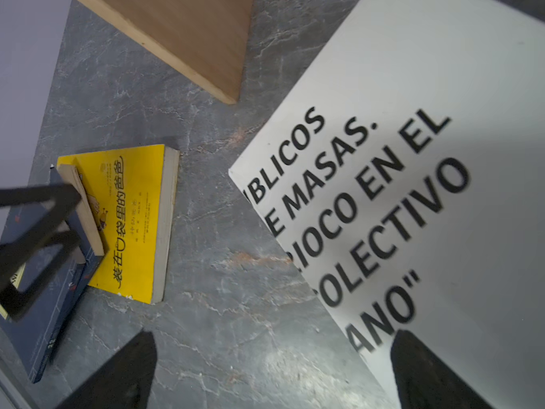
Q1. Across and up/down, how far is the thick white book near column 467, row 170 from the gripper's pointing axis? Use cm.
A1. Right: 9.0 cm and up: 4.1 cm

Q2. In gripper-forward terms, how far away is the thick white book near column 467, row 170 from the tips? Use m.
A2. 0.052 m

